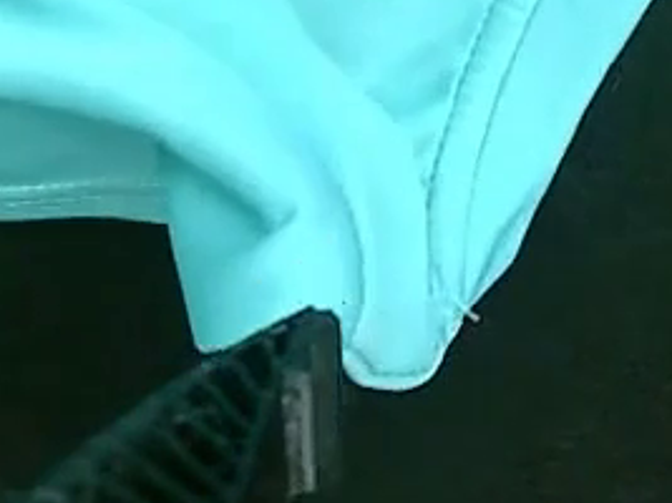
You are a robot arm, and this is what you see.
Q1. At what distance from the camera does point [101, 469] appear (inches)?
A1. 4.1 inches

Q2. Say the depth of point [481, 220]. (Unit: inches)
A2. 7.5 inches

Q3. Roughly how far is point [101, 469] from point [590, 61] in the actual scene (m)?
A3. 0.124 meters

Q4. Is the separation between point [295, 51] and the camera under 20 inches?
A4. yes

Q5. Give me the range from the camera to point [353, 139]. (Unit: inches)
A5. 7.1 inches

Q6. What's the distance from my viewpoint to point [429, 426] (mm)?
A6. 250 millimeters

